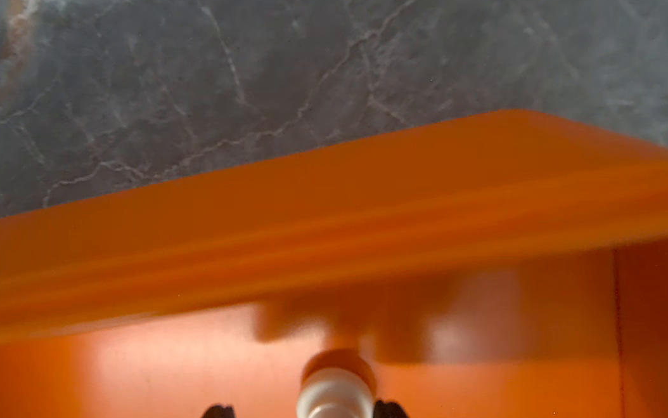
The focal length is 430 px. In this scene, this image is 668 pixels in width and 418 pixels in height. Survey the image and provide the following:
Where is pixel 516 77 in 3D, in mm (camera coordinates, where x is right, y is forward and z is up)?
(39, 94, 27)

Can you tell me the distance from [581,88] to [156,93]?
0.313 feet

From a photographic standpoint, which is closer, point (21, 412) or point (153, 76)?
point (153, 76)

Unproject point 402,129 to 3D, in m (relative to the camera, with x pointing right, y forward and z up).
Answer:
(0.015, 0.098, 0.017)

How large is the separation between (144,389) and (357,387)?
6.0cm

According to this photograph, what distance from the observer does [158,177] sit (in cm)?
10.4

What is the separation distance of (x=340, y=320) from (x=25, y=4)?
0.341ft

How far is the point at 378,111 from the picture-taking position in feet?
0.318

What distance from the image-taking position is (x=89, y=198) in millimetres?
106

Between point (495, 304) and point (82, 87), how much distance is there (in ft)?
0.364

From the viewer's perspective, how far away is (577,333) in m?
0.107

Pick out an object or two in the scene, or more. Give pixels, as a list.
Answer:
- orange tray (363, 212)

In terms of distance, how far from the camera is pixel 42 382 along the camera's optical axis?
0.119 metres

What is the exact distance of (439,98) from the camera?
0.313 ft

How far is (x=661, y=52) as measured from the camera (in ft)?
0.299

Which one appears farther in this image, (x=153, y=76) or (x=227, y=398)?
(x=227, y=398)

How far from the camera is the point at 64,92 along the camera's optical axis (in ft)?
0.322
